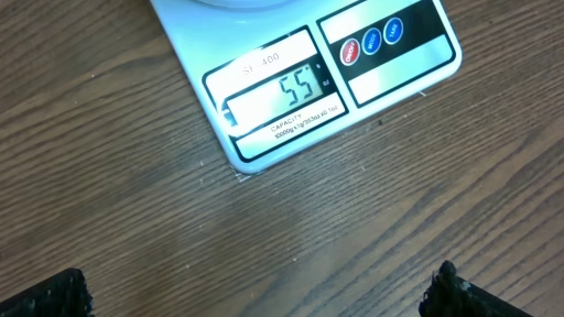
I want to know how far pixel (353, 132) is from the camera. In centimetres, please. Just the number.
22.3

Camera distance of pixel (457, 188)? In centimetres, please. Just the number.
22.4

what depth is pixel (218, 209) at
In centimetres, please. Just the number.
21.3

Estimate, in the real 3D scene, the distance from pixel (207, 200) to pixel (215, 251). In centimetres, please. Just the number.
3.0

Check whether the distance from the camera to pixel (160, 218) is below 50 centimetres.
Yes

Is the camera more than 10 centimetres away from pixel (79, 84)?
Yes

